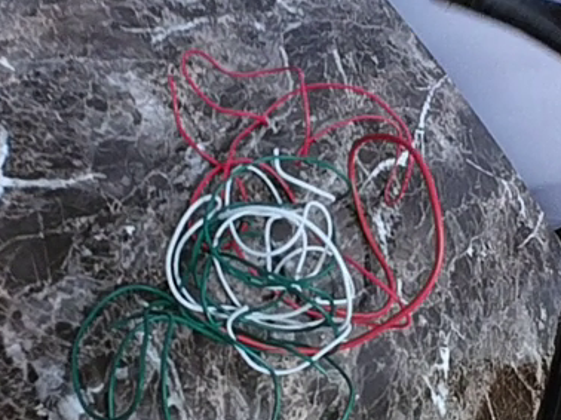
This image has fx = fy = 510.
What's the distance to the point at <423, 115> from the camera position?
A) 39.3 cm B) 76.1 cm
A
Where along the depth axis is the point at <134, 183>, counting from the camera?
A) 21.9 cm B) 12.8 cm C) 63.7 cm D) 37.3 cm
A
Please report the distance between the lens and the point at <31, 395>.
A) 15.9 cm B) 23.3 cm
A
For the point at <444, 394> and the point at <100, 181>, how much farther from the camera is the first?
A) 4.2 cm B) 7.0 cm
B
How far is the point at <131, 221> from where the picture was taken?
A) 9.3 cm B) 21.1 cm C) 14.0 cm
B
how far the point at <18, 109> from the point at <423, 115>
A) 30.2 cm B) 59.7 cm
A
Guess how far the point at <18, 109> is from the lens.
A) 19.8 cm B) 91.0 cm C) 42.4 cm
A
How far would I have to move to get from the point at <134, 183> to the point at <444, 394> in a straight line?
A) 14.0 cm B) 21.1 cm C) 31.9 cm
B
